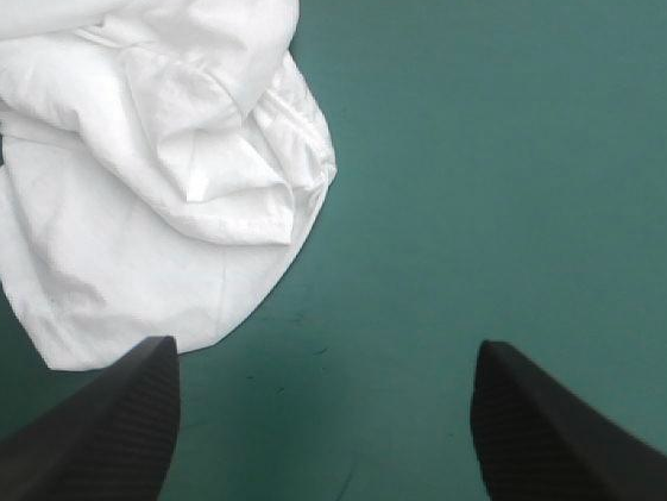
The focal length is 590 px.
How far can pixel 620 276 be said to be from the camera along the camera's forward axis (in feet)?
1.236

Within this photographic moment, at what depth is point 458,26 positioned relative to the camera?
39.9 centimetres

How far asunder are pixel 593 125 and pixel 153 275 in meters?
0.299

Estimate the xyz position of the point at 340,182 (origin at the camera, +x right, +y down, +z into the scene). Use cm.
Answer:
(0.4, -4.3, 36.9)

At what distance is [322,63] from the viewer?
38.4 cm

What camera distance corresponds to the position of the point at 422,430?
0.346 m

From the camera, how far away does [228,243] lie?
0.341 meters

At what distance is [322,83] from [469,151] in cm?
10.5

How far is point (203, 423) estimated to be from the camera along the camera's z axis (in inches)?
13.15

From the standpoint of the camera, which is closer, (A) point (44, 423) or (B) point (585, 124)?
(A) point (44, 423)

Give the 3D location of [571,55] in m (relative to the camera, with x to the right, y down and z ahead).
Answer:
(0.163, -0.134, 0.404)

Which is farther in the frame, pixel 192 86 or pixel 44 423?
pixel 192 86

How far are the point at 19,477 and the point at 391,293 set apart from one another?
0.976ft

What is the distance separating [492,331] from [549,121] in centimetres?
14.6

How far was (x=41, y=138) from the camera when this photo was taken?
34.3cm

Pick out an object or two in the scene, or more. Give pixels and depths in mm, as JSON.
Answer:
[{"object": "T-shirt", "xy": [143, 157], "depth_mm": 341}]

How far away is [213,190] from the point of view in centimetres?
34.1
